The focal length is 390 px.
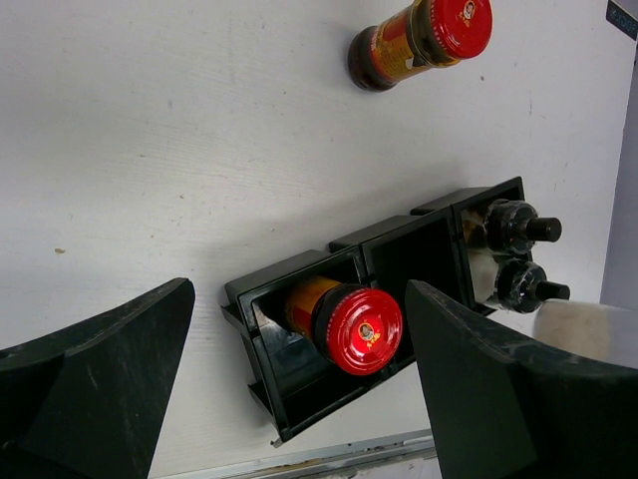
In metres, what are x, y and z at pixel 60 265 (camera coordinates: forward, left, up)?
(0.314, 0.203, -0.018)

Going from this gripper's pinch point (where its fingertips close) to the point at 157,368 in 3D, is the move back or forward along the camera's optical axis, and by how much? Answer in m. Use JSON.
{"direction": "back", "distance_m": 0.031}

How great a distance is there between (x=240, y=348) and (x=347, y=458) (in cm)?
21.3

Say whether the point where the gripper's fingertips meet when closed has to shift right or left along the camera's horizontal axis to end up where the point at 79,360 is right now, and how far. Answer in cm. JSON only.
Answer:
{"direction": "left", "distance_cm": 4.2}

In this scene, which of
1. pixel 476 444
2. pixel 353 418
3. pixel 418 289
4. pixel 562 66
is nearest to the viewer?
pixel 476 444

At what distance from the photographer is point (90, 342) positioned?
0.279ft

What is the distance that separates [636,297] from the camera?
0.721 metres

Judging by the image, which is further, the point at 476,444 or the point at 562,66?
the point at 562,66

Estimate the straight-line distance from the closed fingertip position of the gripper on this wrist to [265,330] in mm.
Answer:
265

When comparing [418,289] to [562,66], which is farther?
[562,66]

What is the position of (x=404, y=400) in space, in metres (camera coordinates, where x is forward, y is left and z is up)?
(0.506, -0.121, -0.204)

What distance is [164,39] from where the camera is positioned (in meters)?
0.335

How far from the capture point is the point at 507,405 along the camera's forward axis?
7.1cm

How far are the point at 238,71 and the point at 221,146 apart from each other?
7.3cm

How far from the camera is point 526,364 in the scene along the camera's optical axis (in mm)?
69

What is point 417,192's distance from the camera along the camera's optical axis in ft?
1.588

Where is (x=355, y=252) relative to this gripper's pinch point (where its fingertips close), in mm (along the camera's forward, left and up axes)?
(204, -45, 8)

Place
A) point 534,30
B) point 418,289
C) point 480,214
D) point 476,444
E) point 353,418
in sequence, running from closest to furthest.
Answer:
point 476,444 < point 418,289 < point 480,214 < point 353,418 < point 534,30

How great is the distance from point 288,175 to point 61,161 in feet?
0.652

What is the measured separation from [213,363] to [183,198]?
162mm

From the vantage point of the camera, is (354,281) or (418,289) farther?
(354,281)

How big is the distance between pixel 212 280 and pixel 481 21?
328 millimetres

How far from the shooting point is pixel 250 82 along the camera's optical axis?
0.374 meters

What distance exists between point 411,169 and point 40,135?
37.6cm

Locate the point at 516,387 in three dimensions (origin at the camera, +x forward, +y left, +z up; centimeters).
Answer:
(6.8, -3.6, -2.5)

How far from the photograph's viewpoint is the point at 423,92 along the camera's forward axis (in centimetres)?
47.5

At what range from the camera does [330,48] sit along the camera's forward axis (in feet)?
1.346
